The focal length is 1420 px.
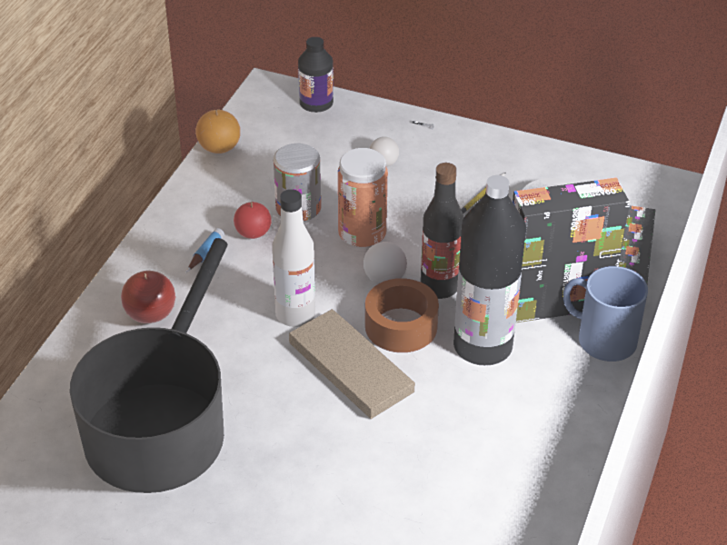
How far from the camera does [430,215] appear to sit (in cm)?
207.1

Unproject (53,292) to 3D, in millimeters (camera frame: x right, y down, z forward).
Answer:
(-540, 36, 2469)

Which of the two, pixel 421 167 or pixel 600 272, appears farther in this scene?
pixel 421 167

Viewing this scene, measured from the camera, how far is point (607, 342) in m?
2.046

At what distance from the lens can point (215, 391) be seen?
196.1 cm

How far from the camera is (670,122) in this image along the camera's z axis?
11.731 ft

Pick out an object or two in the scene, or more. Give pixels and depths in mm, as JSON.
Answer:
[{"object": "can", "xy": [299, 175], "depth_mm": 2219}]

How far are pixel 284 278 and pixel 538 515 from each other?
49.9 cm

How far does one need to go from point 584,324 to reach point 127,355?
0.656m

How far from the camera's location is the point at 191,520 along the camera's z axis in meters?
1.862

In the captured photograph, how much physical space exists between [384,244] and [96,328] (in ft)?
1.475

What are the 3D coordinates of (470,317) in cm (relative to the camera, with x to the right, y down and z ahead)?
(15.1, 6.4, 200.8)

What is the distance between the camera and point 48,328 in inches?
97.94

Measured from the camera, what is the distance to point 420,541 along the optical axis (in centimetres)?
184.0

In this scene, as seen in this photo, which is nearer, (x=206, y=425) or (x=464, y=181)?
(x=206, y=425)

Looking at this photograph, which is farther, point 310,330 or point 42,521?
point 310,330

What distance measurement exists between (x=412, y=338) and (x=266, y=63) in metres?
1.838

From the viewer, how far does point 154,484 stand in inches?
74.13
